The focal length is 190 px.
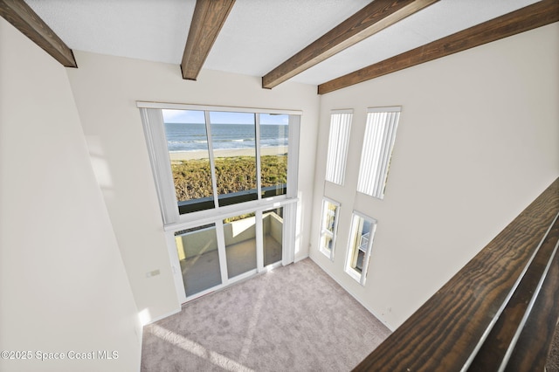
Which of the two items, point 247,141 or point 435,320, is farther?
point 247,141

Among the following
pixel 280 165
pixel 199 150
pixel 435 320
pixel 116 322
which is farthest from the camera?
pixel 280 165

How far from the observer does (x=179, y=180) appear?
309cm

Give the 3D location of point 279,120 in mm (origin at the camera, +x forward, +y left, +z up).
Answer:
(3664, -8, 1235)

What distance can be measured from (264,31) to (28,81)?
191 cm

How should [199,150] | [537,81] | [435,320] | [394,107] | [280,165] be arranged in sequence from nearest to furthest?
[435,320] → [537,81] → [394,107] → [199,150] → [280,165]

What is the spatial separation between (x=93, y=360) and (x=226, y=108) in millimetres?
3045

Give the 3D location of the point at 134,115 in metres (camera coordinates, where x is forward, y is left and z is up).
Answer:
(2.47, 1.86, 0.90)

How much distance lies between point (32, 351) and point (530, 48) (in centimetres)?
406

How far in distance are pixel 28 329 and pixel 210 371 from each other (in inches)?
93.4

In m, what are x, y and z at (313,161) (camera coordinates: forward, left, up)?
(4.20, -0.73, 0.54)

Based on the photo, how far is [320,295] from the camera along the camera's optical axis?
3.78 m

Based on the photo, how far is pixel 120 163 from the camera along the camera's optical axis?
253 cm

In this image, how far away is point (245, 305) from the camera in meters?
3.60

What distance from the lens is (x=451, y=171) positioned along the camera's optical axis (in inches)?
87.4

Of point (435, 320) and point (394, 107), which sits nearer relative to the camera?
point (435, 320)

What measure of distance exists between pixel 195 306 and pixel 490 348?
420cm

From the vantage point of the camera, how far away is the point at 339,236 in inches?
153

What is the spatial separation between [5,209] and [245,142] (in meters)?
2.77

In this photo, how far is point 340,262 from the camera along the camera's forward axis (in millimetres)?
3941

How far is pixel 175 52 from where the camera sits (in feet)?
7.32

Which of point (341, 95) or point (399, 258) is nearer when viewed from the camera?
point (399, 258)

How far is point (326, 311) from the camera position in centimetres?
347
